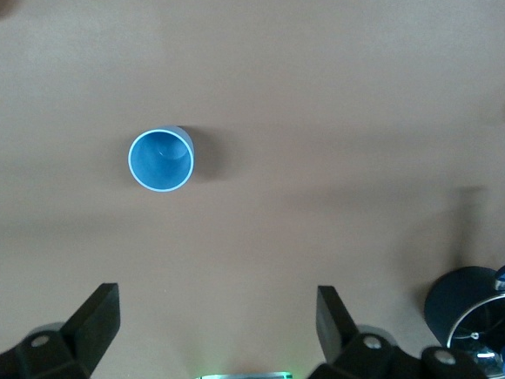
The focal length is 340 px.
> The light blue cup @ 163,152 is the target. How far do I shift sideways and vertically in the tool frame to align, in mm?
104 mm left / 49 mm up.
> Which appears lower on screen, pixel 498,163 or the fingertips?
The fingertips.
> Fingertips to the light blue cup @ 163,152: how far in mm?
Roughly 361 mm.
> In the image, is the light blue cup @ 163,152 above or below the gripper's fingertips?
Above.
